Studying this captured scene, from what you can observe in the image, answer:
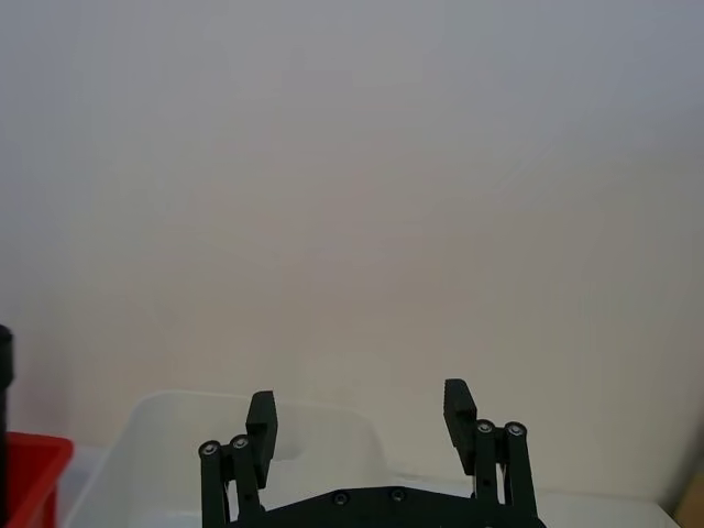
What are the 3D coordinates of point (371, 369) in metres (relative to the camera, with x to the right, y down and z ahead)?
(0.021, 0.106, 0.438)

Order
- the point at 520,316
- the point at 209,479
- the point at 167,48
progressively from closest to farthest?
the point at 209,479 < the point at 167,48 < the point at 520,316

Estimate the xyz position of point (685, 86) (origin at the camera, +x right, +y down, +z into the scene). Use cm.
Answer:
(28.9, -15.4, 37.0)

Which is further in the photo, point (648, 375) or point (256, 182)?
point (648, 375)

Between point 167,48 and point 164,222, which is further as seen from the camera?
point 164,222

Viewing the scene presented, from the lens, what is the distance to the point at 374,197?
1.272 ft

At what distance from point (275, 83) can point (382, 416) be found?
0.339 m

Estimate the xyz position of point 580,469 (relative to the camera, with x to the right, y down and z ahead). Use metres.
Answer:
(0.264, 0.235, 0.493)

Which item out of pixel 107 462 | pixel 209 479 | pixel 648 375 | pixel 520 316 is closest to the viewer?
pixel 209 479

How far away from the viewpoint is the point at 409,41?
0.351 meters

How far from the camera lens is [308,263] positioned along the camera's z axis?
401 mm

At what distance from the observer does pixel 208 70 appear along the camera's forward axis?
0.350 meters

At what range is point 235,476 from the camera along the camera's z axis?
12.8 cm

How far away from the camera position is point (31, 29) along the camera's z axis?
33.2cm

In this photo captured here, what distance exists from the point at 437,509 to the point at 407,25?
0.352m

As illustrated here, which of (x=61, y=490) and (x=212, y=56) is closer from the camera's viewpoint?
(x=212, y=56)

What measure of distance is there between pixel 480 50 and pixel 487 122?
2.31 inches

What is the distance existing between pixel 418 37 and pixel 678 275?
0.341 meters

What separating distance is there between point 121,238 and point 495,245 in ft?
1.116

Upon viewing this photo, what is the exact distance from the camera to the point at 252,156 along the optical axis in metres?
0.371

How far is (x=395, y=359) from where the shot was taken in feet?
1.431

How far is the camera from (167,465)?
0.366 metres

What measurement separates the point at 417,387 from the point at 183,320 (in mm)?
242
